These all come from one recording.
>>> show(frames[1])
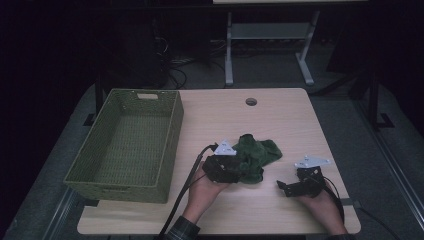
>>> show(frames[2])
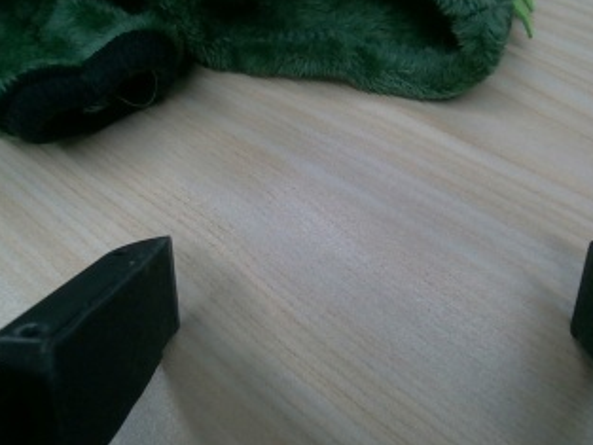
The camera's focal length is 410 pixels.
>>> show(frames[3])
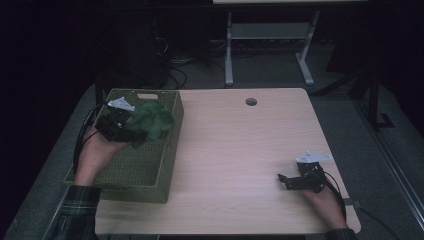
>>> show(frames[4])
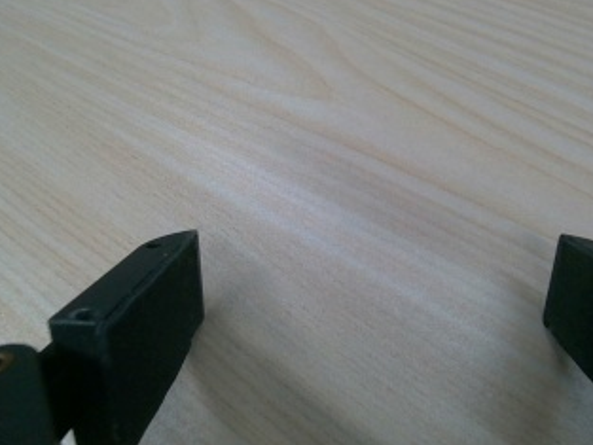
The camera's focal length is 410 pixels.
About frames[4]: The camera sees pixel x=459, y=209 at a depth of 11.2 cm.
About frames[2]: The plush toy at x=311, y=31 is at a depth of 12.9 cm.
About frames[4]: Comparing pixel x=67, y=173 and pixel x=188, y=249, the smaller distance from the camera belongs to pixel x=188, y=249.
